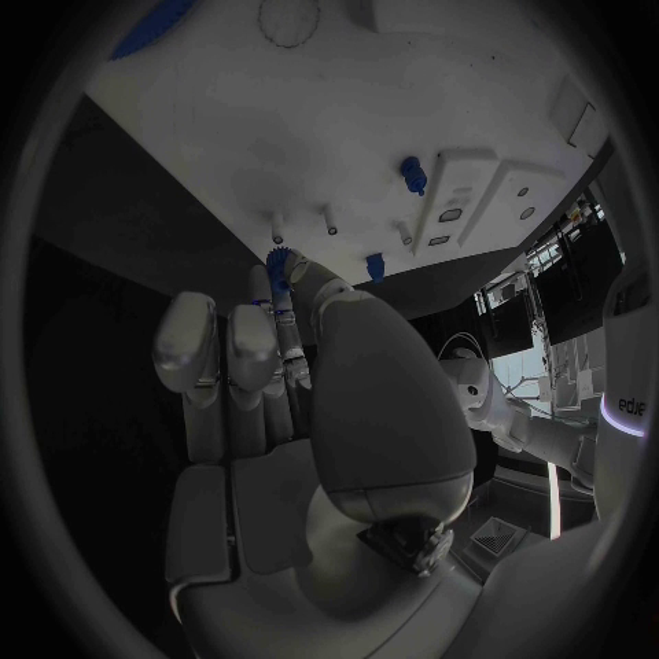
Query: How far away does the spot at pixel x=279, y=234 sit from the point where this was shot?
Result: approx. 120mm
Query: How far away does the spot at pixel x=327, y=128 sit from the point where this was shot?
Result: approx. 75mm
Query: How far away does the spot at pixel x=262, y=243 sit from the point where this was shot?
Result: approx. 149mm
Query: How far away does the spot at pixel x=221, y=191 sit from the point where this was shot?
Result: approx. 94mm
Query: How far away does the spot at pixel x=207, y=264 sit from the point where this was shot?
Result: approx. 156mm
